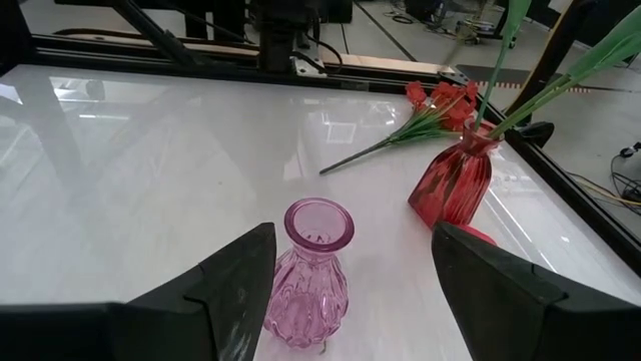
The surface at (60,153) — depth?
Depth: 33.7 centimetres.
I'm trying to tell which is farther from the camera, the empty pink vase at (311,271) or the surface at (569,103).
The surface at (569,103) is more distant.
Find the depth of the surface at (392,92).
Looks like 58.4 centimetres.
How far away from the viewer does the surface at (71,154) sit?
Depth: 33.8 centimetres.
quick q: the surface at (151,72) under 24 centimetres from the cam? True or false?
false
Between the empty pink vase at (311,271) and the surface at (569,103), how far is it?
Best guess: 391.0 centimetres.
